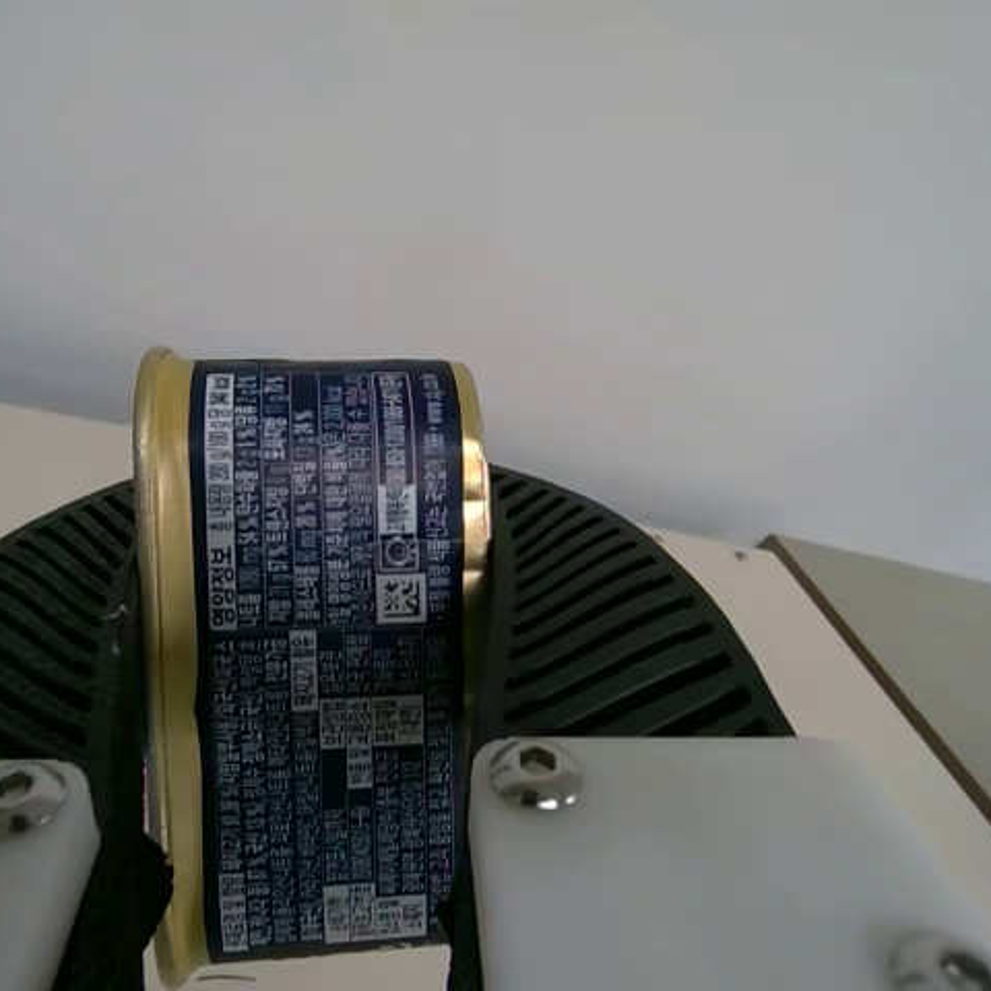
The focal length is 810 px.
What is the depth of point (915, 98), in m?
0.513
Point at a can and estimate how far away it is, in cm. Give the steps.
Position in the image: (312, 494)
Opposite edges: (307, 361), (327, 951)
Apparent size = sqrt((327 - 307)^2 + (951 - 361)^2) = 590 px
True size ≈ 8.4 cm
Depth = focal length * true size / apparent size = 810 * 8.4 / 590 = 11.5 cm
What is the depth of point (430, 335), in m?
0.567
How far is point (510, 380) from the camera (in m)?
0.616
